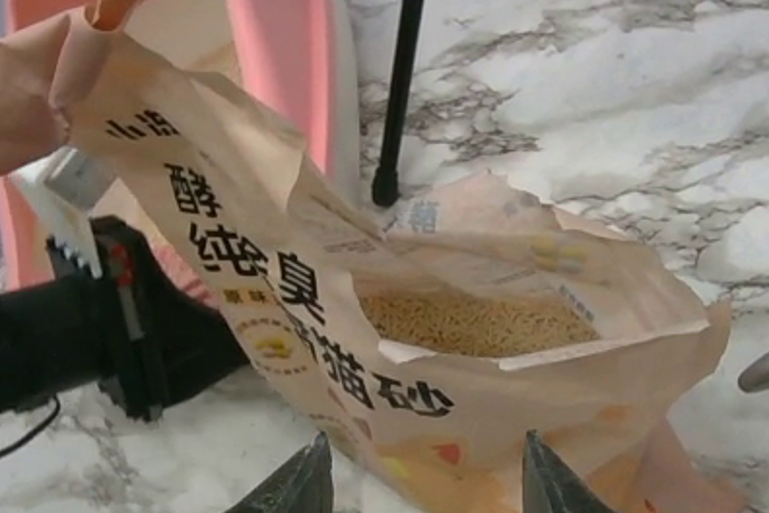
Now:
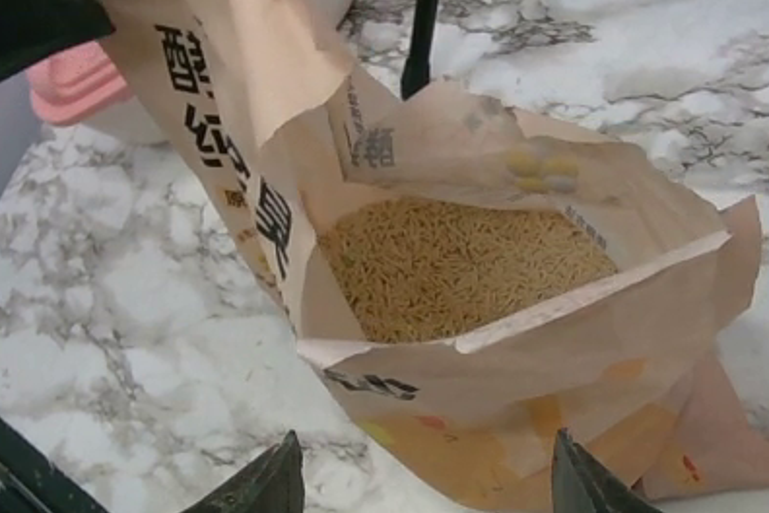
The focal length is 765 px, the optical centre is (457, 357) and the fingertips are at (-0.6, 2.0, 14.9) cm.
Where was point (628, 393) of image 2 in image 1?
[609, 438]
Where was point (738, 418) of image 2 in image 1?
[686, 466]
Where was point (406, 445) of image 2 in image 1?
[417, 484]
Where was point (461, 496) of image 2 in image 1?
out of view
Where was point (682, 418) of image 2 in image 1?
[642, 467]
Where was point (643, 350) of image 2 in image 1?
[631, 399]
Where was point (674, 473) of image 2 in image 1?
out of view
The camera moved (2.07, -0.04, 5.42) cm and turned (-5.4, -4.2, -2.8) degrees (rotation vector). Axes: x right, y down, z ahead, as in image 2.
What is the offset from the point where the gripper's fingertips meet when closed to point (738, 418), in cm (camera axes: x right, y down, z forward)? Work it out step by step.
Match in image 1: (686, 466)
Lens distortion: small, but the parallax is too slight for a reliable depth
Depth ≈ 31.2 cm
Right of the camera = (x - centre x) * depth / focal length = (738 - 457) * 31.2 / 765 = 11.5 cm
Down from the camera = (y - centre y) * depth / focal length = (418 - 357) * 31.2 / 765 = 2.5 cm
From the fingertips = (right, down, depth) - fingertips = (11.5, 2.5, 31.2) - (-0.6, 2.0, 14.9) = (12.1, 0.5, 16.3) cm
Is that point where the fingertips would close? no
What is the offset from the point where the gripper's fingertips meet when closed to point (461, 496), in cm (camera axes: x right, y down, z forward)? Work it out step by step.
Match in image 1: out of view, so can't triangulate
Depth ≈ 29.8 cm
Right of the camera = (x - centre x) * depth / focal length = (461 - 457) * 29.8 / 765 = 0.2 cm
Down from the camera = (y - centre y) * depth / focal length = (496 - 357) * 29.8 / 765 = 5.4 cm
From the fingertips = (right, down, depth) - fingertips = (0.2, 5.4, 29.8) - (-0.6, 2.0, 14.9) = (0.8, 3.4, 14.9) cm
Is that point where the fingertips would close? no
